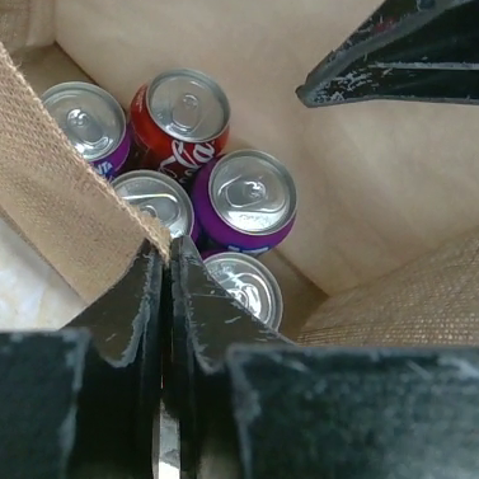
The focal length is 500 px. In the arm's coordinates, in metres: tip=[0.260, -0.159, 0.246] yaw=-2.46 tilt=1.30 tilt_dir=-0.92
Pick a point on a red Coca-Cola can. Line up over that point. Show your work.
Red Coca-Cola can: pixel (181, 111)
Where the gripper would land: (141, 343)
Gap right in the picture ≈ 0.016 m
Gap up in the picture ≈ 0.118 m
Picture right, in the arm's axes = (cos(yaw), sin(yaw)) = (cos(-2.46), sin(-2.46)) = (-0.777, -0.630)
Picture up, in the arm's axes = (-sin(yaw), cos(yaw)) = (0.630, -0.777)
Move = gap right * picture right + gap up * picture up = 0.016 * (-0.777, -0.630) + 0.118 * (0.630, -0.777) = (0.062, -0.102) m
Goal = tip + move = (0.260, -0.159) + (0.062, -0.102) = (0.322, -0.261) m
Length of the move = sqrt(0.062^2 + (-0.102)^2) = 0.119 m
Lined up to begin with (within 0.02 m)? 0.119 >= 0.02, so no
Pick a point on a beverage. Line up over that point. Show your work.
Beverage: pixel (240, 273)
Where the gripper would land: (141, 343)
Gap right in the picture ≈ 0.048 m
Gap up in the picture ≈ 0.023 m
Picture right, in the arm's axes = (cos(yaw), sin(yaw)) = (cos(-2.46), sin(-2.46)) = (-0.777, -0.630)
Picture up, in the arm's axes = (-sin(yaw), cos(yaw)) = (0.630, -0.777)
Move = gap right * picture right + gap up * picture up = 0.048 * (-0.777, -0.630) + 0.023 * (0.630, -0.777) = (-0.023, -0.048) m
Goal = tip + move = (0.260, -0.159) + (-0.023, -0.048) = (0.237, -0.207) m
Length of the move = sqrt((-0.023)^2 + (-0.048)^2) = 0.053 m
Lined up to begin with (within 0.02 m)? 0.053 >= 0.02, so no
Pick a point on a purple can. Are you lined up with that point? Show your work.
Purple can: pixel (90, 117)
Where the gripper would land: (141, 343)
Gap right in the picture ≈ -0.037 m
Gap up in the picture ≈ 0.111 m
Picture right, in the arm's axes = (cos(yaw), sin(yaw)) = (cos(-2.46), sin(-2.46)) = (-0.777, -0.630)
Picture up, in the arm's axes = (-sin(yaw), cos(yaw)) = (0.630, -0.777)
Move = gap right * picture right + gap up * picture up = -0.037 * (-0.777, -0.630) + 0.111 * (0.630, -0.777) = (0.099, -0.063) m
Goal = tip + move = (0.260, -0.159) + (0.099, -0.063) = (0.359, -0.222) m
Length of the move = sqrt(0.099^2 + (-0.063)^2) = 0.117 m
Lined up (within 0.02 m)? 0.117 >= 0.02, so no
